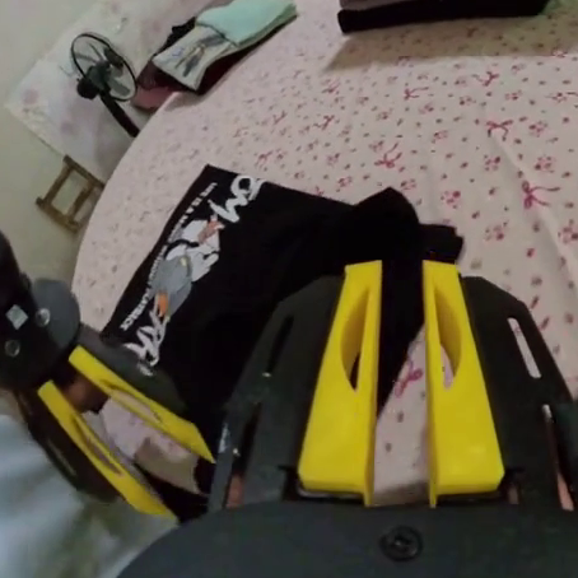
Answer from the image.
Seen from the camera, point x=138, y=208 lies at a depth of 26 inches.
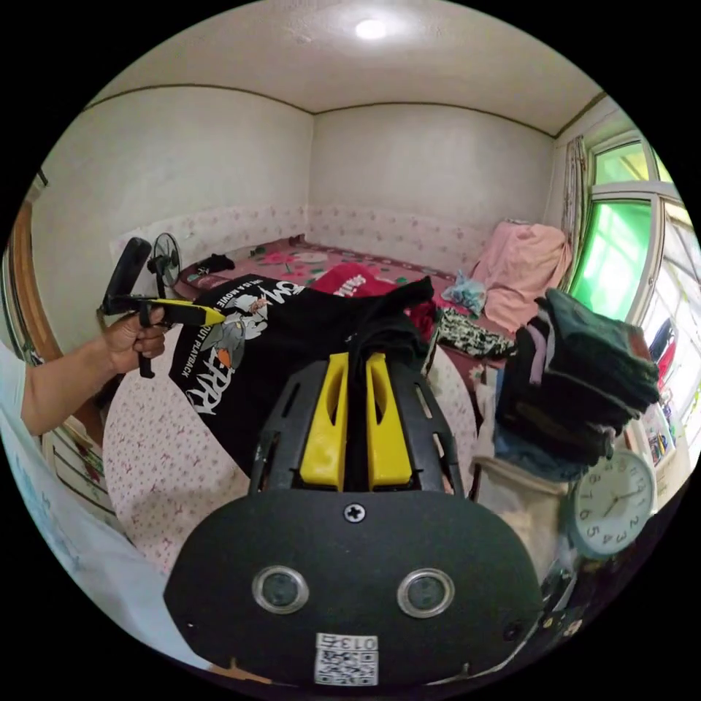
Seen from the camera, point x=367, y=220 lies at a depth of 85 inches.
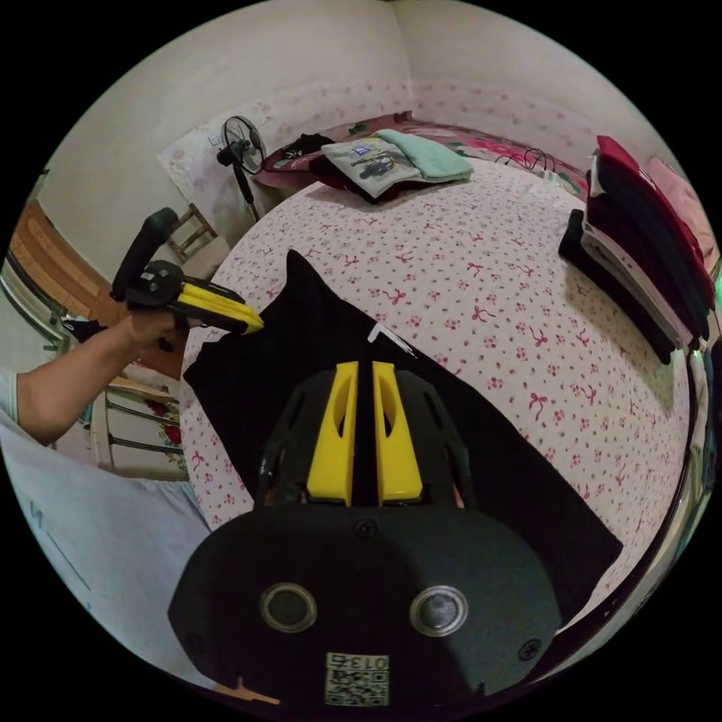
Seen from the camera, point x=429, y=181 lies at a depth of 13 inches.
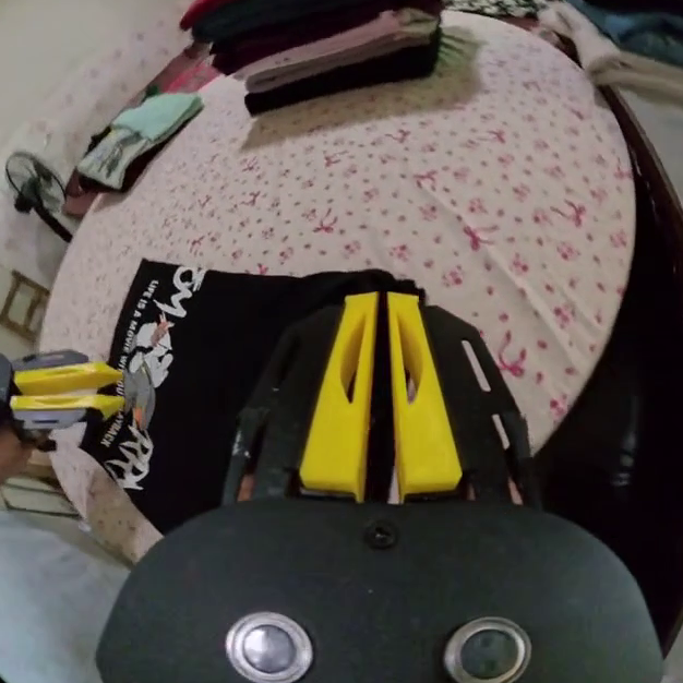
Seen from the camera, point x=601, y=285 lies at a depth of 7 inches.
